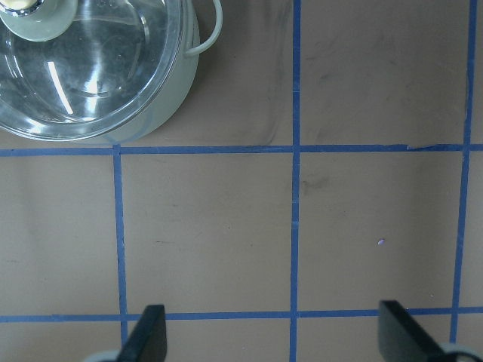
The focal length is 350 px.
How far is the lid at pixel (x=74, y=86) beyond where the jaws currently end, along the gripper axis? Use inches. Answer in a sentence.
Depth-wise, along the approach, the lid at pixel (x=74, y=86) lies in front of the fingers by 9.5 in.
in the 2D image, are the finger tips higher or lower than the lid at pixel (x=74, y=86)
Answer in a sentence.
The finger tips are lower in the 2D image.
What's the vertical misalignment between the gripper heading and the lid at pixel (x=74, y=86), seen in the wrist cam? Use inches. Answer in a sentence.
Viewed through the wrist-mounted camera, the lid at pixel (x=74, y=86) is displaced vertically from the gripper's boresight by 5.6 in up.
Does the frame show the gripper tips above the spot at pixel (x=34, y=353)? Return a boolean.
True.
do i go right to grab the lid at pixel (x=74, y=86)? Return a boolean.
false
